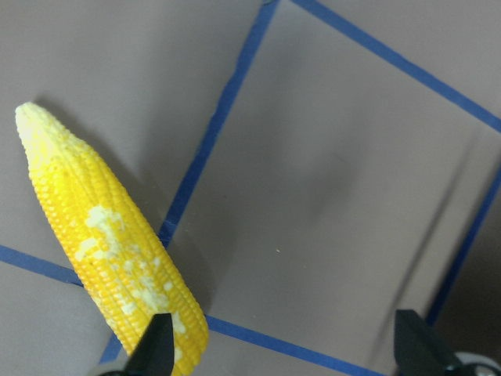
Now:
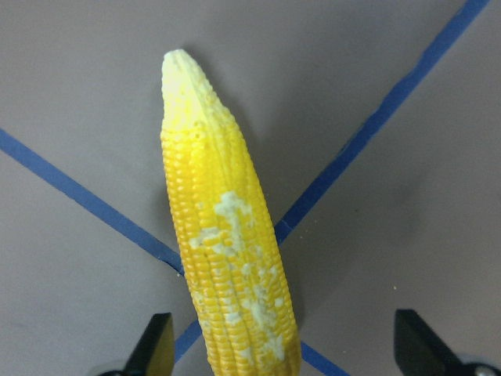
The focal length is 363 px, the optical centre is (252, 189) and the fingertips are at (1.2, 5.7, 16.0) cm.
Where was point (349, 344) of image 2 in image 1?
[256, 308]
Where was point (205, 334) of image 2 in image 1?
[114, 331]
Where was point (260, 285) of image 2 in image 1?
[144, 276]
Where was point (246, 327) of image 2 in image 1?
[142, 313]
